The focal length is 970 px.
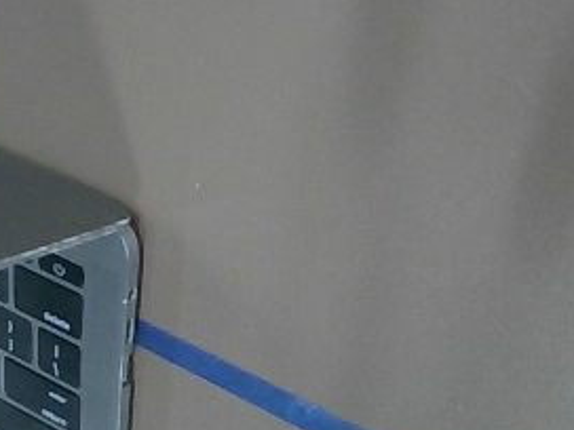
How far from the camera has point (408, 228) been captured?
8.73 inches

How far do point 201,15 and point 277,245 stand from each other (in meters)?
0.06

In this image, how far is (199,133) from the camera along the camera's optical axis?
241mm

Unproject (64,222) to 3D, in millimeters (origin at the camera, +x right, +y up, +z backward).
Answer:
(-56, -2, -241)

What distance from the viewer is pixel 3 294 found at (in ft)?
0.95

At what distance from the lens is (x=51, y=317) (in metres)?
0.28

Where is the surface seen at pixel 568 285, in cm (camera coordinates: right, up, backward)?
(5.8, -1.5, -20.8)

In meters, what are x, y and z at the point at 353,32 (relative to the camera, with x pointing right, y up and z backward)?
(0.014, 0.038, -0.211)

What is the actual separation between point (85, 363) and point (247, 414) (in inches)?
2.06

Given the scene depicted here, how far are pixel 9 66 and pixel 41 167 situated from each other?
0.096 feet

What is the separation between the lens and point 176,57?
0.775 feet

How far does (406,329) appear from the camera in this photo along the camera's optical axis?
0.23 meters

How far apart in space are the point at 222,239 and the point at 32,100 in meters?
0.07

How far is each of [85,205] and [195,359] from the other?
2.12 inches

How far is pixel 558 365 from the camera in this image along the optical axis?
215 millimetres

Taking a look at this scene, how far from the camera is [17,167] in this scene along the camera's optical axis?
0.27m

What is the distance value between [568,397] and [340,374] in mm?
56

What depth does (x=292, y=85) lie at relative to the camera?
223 mm
